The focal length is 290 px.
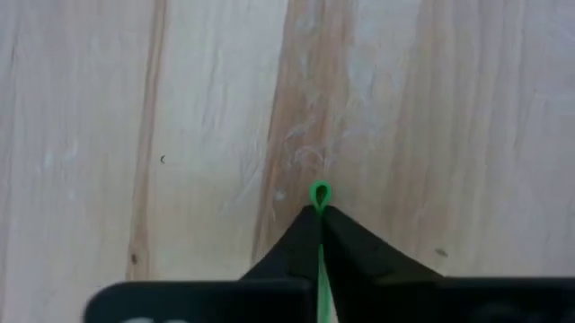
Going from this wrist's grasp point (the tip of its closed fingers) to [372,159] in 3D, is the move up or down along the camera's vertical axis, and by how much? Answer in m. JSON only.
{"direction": "up", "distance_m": 0.021}

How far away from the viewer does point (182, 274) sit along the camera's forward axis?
111 mm

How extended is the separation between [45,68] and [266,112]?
0.259 feet

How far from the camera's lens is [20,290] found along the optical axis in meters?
0.111

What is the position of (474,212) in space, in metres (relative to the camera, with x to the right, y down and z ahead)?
(0.070, 0.018, 0.109)

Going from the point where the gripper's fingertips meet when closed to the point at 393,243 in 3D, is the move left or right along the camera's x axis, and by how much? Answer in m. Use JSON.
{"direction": "right", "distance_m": 0.029}

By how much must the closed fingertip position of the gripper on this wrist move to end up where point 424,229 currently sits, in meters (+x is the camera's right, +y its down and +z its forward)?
(0.041, 0.005, 0.000)

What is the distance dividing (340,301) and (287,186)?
0.043 meters

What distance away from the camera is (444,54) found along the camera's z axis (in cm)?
10.2

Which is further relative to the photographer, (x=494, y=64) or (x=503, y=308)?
(x=494, y=64)

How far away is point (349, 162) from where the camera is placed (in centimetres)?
10.6

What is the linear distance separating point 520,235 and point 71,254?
0.563ft

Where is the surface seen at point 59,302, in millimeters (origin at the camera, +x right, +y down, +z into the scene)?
(-89, 54, 112)

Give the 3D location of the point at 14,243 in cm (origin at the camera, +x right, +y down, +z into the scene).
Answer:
(-10.4, 3.0, 10.9)

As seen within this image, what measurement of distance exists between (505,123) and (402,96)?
0.040 m

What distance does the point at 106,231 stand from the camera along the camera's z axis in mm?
109

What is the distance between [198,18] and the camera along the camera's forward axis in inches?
3.91

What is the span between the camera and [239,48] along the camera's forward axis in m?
0.101

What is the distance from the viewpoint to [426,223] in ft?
0.359

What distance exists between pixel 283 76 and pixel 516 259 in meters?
0.113

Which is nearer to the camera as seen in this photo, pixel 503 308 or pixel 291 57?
pixel 503 308

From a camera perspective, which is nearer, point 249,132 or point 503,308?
point 503,308

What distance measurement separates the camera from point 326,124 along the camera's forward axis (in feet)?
0.343

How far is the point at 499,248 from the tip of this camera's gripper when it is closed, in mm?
72
